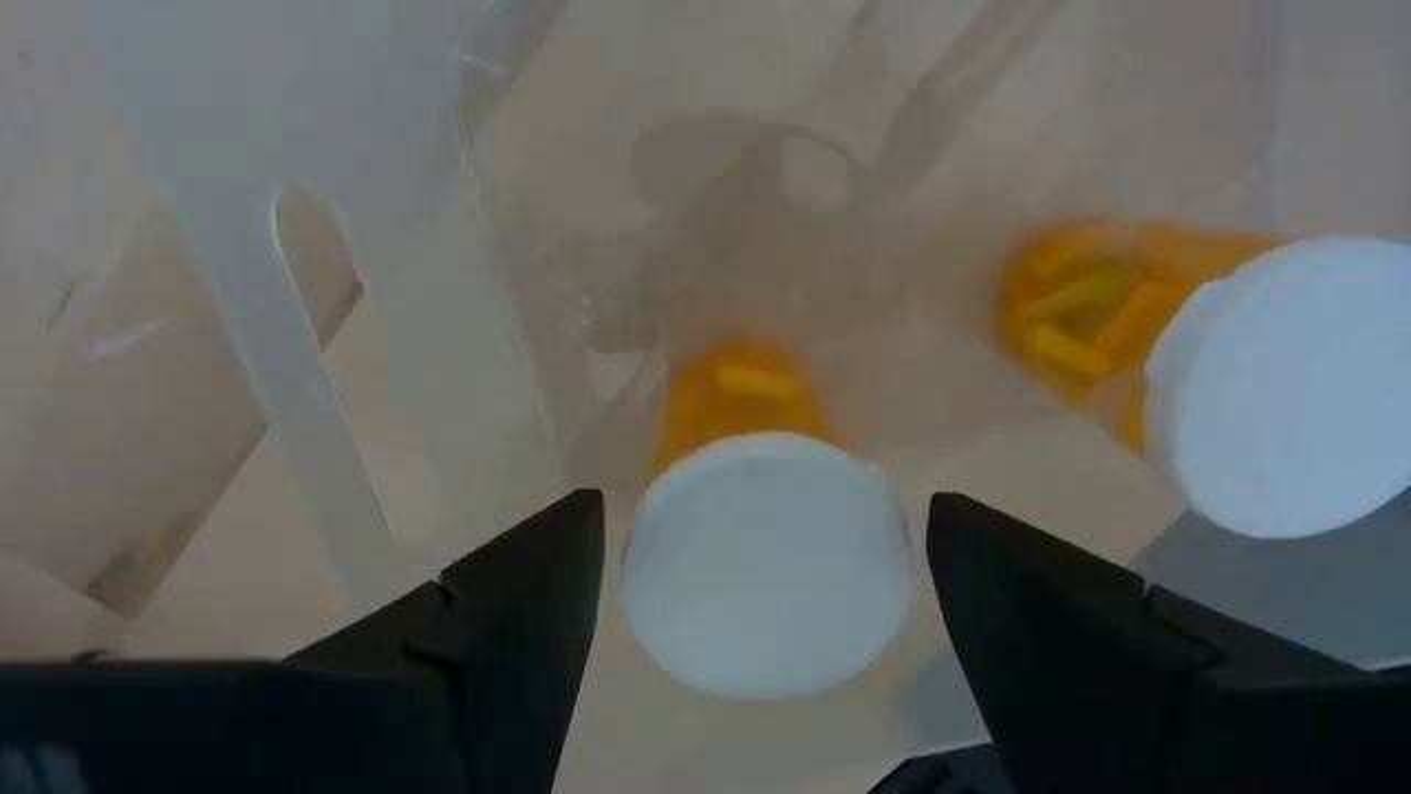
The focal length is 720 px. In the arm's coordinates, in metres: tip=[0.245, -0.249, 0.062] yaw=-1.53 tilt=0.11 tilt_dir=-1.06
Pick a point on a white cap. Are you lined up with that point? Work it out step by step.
White cap: pixel (1282, 360)
Going straight down, the gripper lands at: (776, 527)
Gap right in the picture: about 0.070 m
Gap up in the picture: about 0.026 m
Picture right, in the arm's axes = (cos(yaw), sin(yaw)) = (cos(-1.53), sin(-1.53)) = (0.041, -0.999)
Picture up, in the arm's axes = (-sin(yaw), cos(yaw)) = (0.999, 0.041)
Move = gap right * picture right + gap up * picture up = 0.070 * (0.041, -0.999) + 0.026 * (0.999, 0.041) = (0.029, -0.069) m
Goal = tip + move = (0.245, -0.249) + (0.029, -0.069) = (0.274, -0.318) m
Length of the move = sqrt(0.029^2 + (-0.069)^2) = 0.075 m
Lined up (within 0.02 m)? 0.075 >= 0.02, so no
